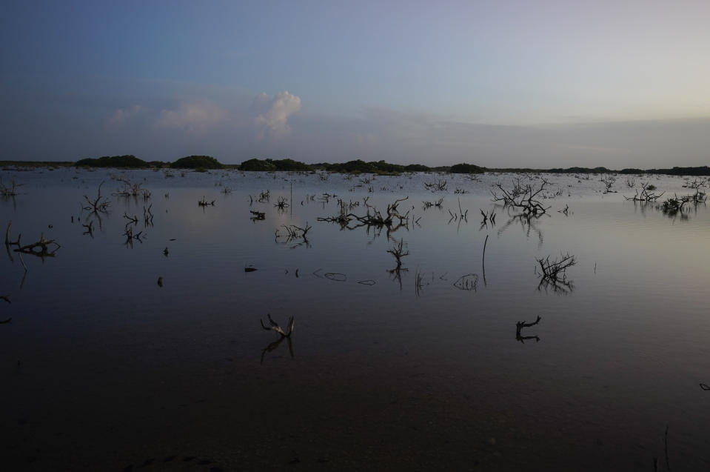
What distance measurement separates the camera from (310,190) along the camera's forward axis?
33.2 meters

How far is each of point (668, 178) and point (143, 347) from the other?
86.4 meters

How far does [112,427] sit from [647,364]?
5.32 m

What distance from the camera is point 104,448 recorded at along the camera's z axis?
11.0ft

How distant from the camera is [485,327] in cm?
604

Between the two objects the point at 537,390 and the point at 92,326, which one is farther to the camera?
the point at 92,326

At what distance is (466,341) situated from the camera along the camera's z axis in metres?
5.55

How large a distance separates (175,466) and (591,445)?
124 inches

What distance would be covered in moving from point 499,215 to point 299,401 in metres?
18.0

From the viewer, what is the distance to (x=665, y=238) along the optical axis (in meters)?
14.0

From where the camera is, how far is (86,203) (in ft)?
70.8

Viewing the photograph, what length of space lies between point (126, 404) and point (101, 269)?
5909 mm

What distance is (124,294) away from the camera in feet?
23.8

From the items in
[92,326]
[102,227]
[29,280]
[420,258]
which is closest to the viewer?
[92,326]

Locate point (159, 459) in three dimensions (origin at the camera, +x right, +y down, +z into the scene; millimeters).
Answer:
(-1406, 1609, 3258)

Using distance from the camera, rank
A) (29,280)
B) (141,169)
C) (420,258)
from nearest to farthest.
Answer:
1. (29,280)
2. (420,258)
3. (141,169)

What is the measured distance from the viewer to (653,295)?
7.75 m

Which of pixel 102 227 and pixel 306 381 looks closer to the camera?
pixel 306 381

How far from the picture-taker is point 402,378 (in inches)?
180

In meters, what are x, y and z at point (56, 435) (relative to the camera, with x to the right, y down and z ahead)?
(-2.30, 1.54, 3.49)

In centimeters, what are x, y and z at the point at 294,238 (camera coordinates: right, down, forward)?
(-175, 9, 1306)

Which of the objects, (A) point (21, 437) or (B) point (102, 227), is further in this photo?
(B) point (102, 227)

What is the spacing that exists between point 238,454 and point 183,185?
36.0 metres
